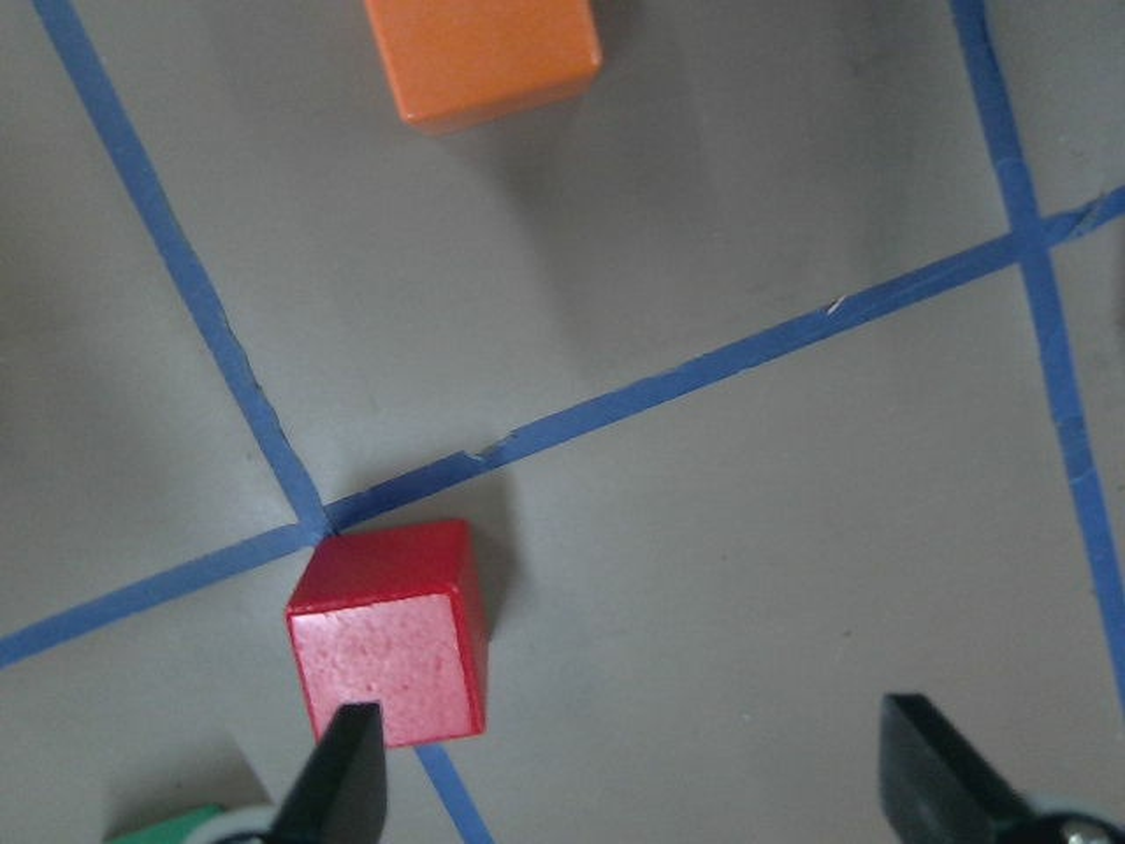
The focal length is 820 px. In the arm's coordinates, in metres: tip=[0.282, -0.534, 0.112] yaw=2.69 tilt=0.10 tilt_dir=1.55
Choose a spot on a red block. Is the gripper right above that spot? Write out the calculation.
Red block: pixel (384, 616)
Spot straight below the gripper: (588, 527)
Error right in the picture ≈ -0.059 m
Error up in the picture ≈ -0.007 m
Picture right, in the arm's axes = (cos(yaw), sin(yaw)) = (cos(2.69), sin(2.69)) = (-0.900, 0.436)
Picture up, in the arm's axes = (-sin(yaw), cos(yaw)) = (-0.436, -0.900)
Move = error right × picture right + error up × picture up = -0.059 × (-0.900, 0.436) + (-0.007) × (-0.436, -0.900) = (0.056, -0.019) m
New position = tip + move = (0.282, -0.534) + (0.056, -0.019) = (0.338, -0.553) m
Length of the move = √(0.056² + (-0.019)²) = 0.059 m
Lined up (within 0.02 m)? 0.059 ≥ 0.02, so no
